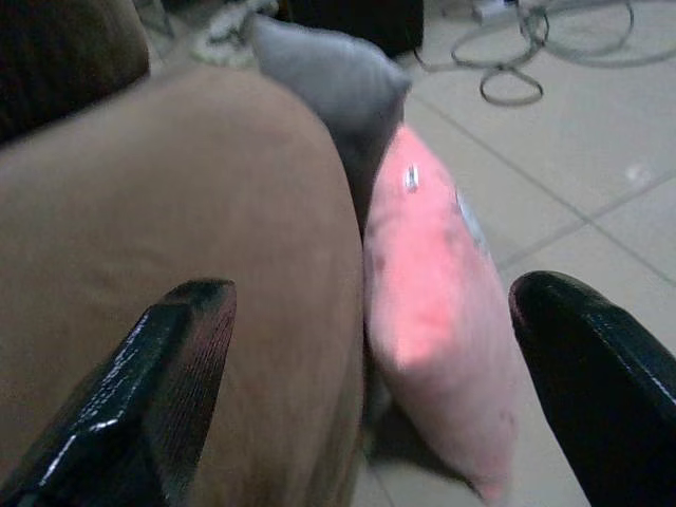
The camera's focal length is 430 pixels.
Need to know if pixel [293, 435] is further from the camera than pixel [627, 389]. (yes/no) Yes.
Estimate depth: pixel [607, 338]. (in metres) It's 0.070 m away.
How far is pixel [426, 179] from where the picture was taken in metres? That's 0.390 m.
Could you tell me how far apart pixel [293, 435] and pixel [42, 67] really are in metres? The distance is about 0.547 m.
Which lies at a shorter distance from the camera: pixel [42, 67] or pixel [212, 305]? Pixel [212, 305] sits closer.
Estimate depth: pixel [651, 88]. (in metres) Approximately 0.979 m.
